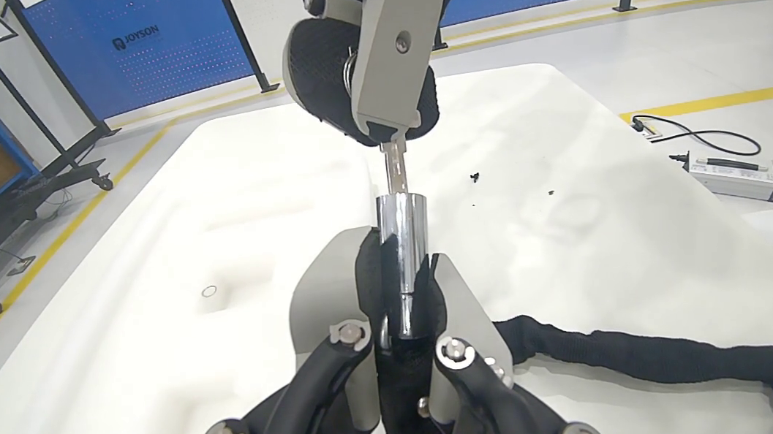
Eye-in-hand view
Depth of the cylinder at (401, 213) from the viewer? Close to 4.8 in.
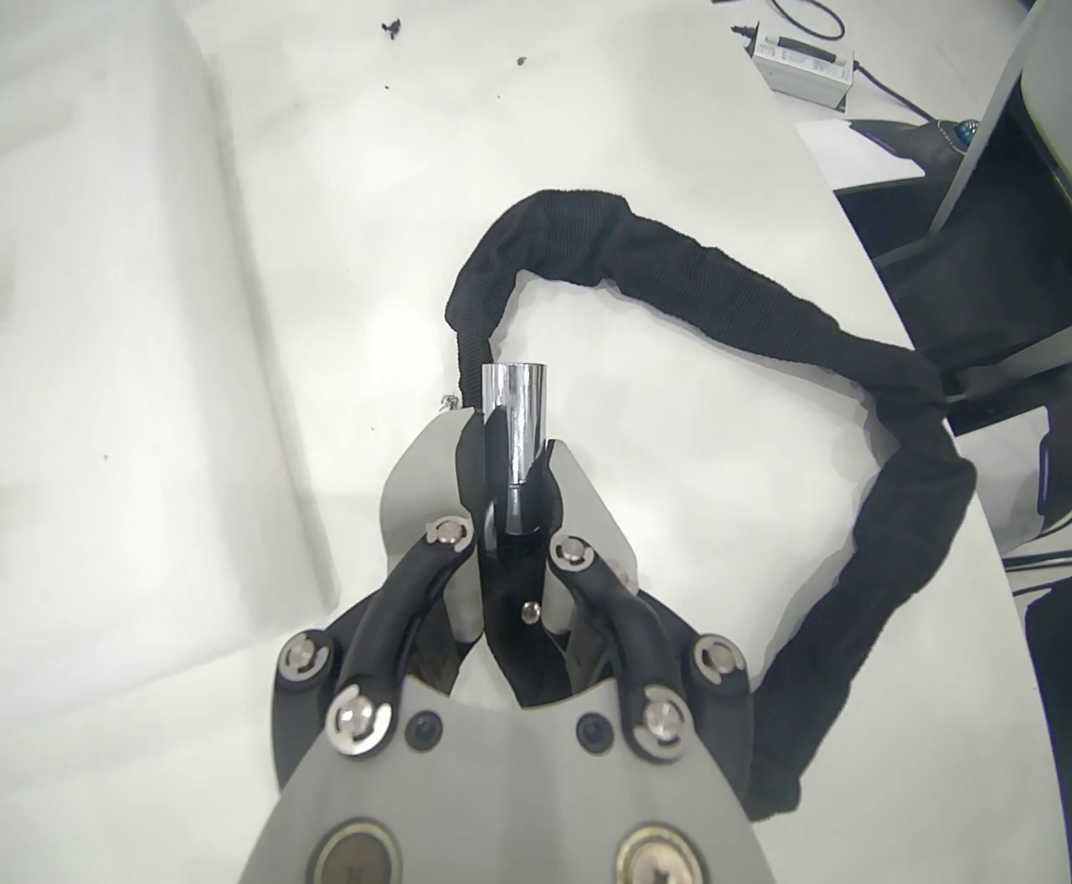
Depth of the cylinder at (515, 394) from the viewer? Close to 4.6 in.
